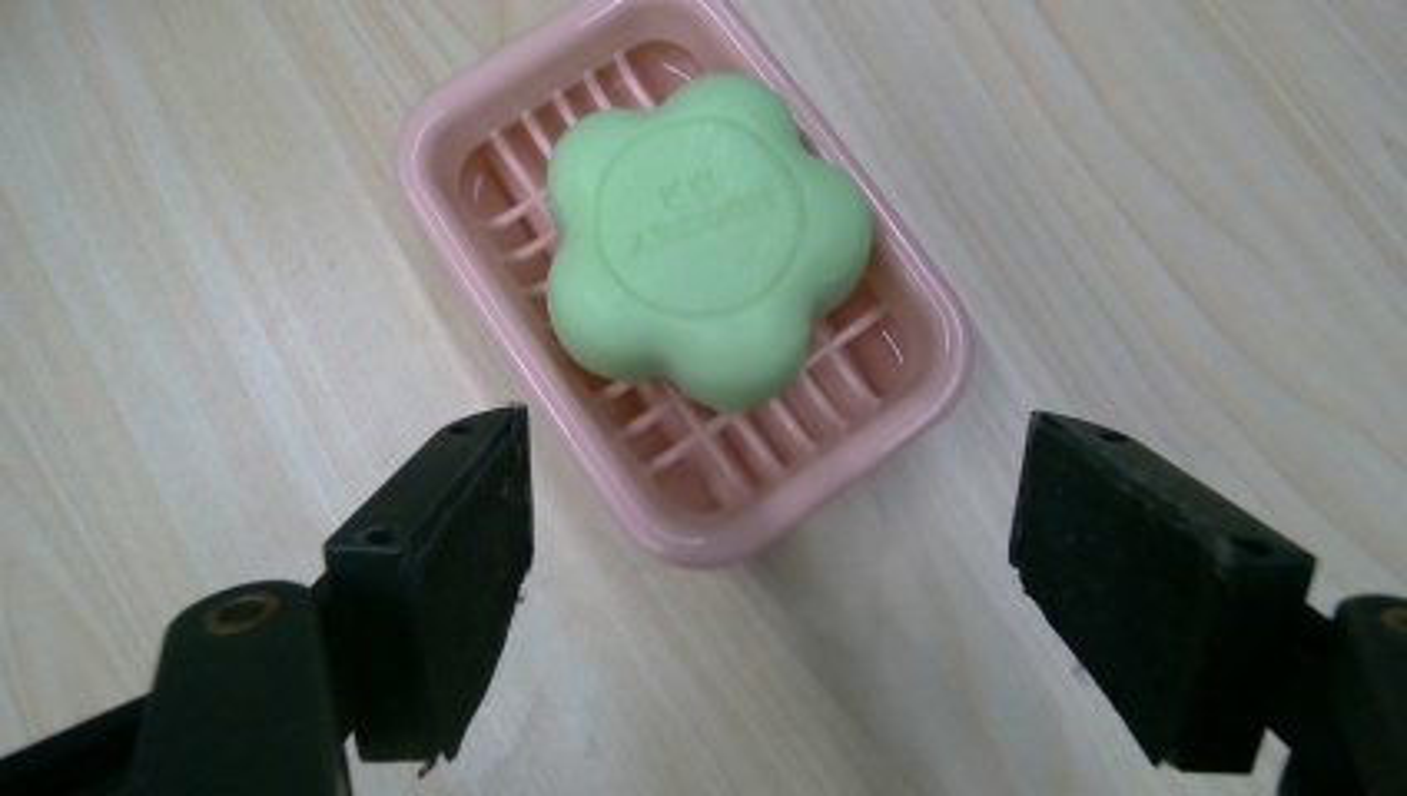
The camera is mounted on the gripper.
the dish at pixel column 917, row 389 ↔ the soap at pixel column 705, row 233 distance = 5 cm
the dish at pixel column 917, row 389 distance from lens = 14 cm
the soap at pixel column 705, row 233 measured width = 6 cm
